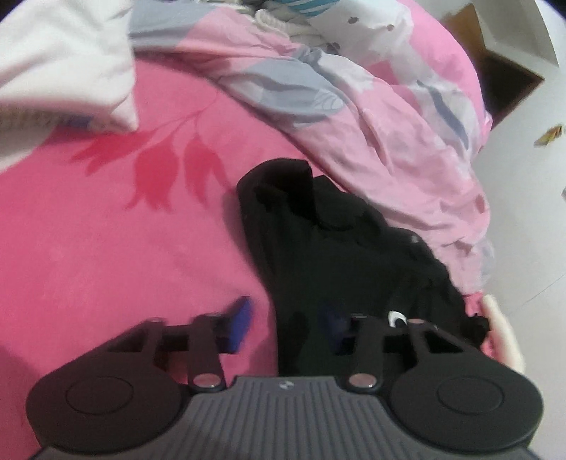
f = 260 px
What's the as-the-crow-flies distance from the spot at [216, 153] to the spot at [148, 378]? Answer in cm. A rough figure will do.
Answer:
21 cm
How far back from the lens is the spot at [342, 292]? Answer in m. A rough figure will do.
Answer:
0.21 m
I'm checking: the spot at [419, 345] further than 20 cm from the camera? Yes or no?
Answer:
no
